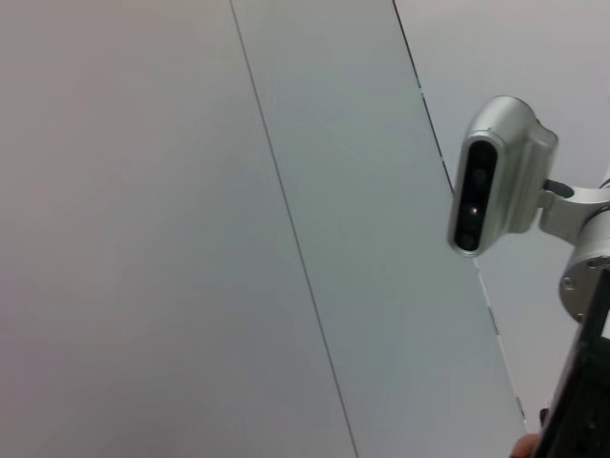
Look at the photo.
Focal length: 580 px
Going by depth from the camera, is point x=397, y=286 the nearer one relative to point x=108, y=387?
Answer:
Nope
Range to point x=36, y=118?
Answer:
About 48.4 cm
Farther one, point x=347, y=341 or point x=146, y=338?
Answer:
Point x=347, y=341
Compare the depth of point x=573, y=106 and point x=207, y=293. Which is farther?
Answer:
Point x=573, y=106
